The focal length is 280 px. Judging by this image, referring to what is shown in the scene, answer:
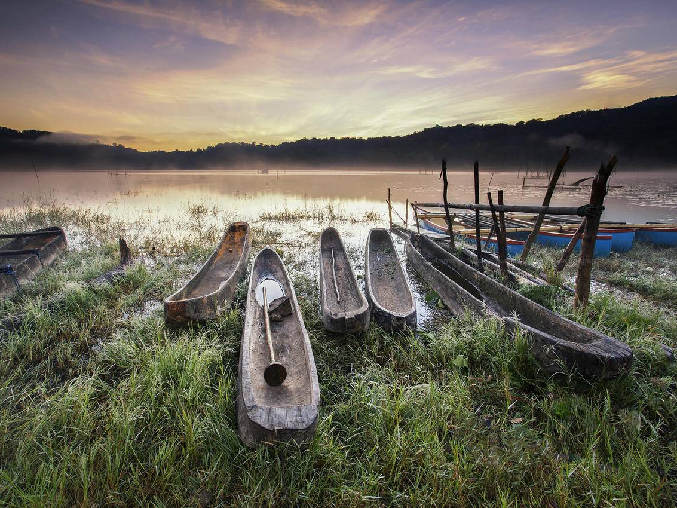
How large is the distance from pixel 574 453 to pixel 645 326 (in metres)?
2.48

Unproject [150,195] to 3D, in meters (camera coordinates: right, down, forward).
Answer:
(-13.33, -4.15, 19.63)

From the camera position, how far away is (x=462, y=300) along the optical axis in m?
4.56

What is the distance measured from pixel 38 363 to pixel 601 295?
7.70m

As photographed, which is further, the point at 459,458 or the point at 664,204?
the point at 664,204

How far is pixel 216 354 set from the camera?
330cm

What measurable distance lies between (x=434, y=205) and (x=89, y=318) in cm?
745

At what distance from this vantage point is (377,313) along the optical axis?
4.09 metres

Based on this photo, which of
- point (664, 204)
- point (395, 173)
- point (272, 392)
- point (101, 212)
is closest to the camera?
point (272, 392)

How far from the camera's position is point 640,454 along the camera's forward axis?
220cm

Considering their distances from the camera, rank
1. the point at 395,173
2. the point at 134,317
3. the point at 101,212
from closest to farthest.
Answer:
the point at 134,317, the point at 101,212, the point at 395,173

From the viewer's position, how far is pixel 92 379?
9.14ft

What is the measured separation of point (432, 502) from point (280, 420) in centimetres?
118

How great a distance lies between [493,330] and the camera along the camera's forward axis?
3495mm

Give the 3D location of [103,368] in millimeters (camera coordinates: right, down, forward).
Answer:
(-2746, 1335, 3214)

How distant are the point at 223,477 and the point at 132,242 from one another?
8657mm

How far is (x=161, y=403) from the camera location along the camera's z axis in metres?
2.68

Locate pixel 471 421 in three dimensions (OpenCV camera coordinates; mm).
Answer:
(1187, 1507, 2593)

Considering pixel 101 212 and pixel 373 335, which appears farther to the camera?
pixel 101 212

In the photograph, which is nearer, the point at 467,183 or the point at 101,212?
the point at 101,212

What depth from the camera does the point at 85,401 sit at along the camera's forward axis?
252cm

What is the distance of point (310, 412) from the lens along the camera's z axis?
7.34 ft

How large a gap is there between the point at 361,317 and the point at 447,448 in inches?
66.6
